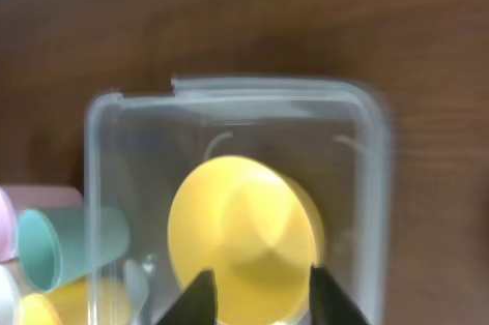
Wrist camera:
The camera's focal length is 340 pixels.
Measured from the fingertips, the yellow cup located at (x=245, y=223) is 7 inches away.
From the fingertips, the distance to the container located at (x=305, y=124) comes to 7 inches.
